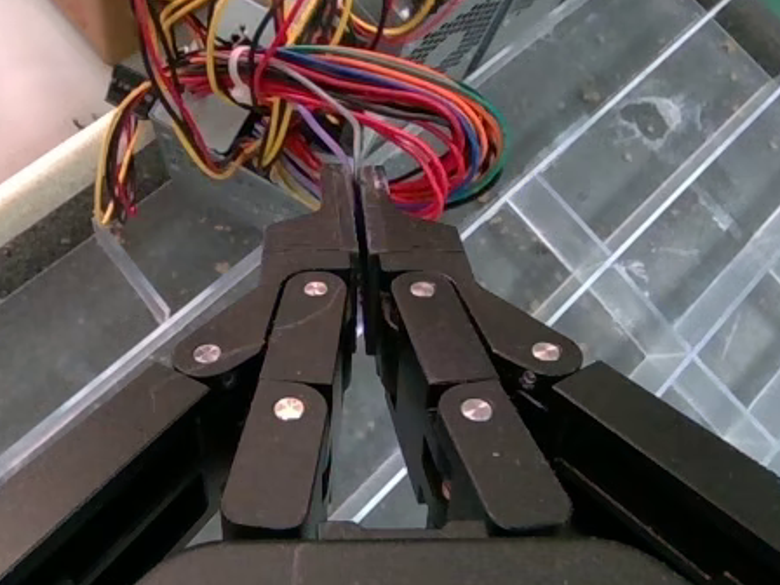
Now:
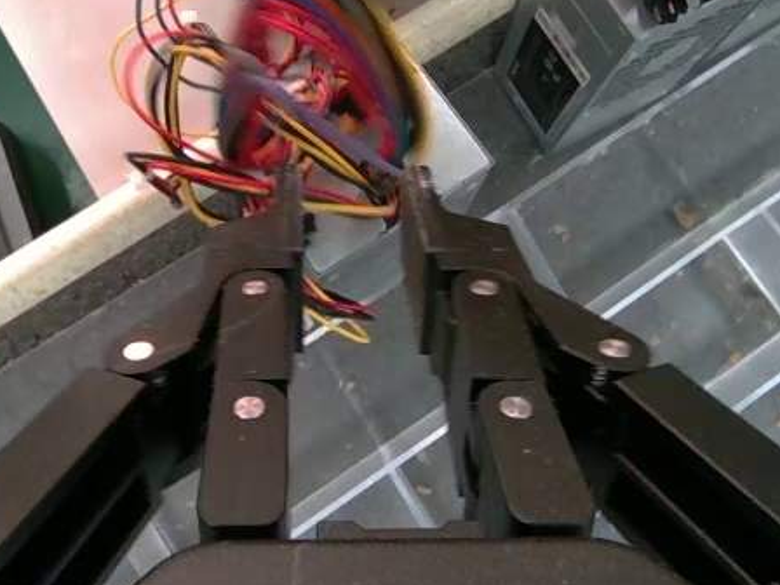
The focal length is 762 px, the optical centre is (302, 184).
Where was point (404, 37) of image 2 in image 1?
hidden
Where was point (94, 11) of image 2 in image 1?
out of view
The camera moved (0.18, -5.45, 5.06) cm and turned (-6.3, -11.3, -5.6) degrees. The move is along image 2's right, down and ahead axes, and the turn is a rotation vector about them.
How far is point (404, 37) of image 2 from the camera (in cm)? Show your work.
Same point in image 1: hidden, so can't triangulate
Depth ≈ 41.2 cm
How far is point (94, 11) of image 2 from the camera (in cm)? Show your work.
Same point in image 1: out of view, so can't triangulate
Depth ≈ 60.9 cm
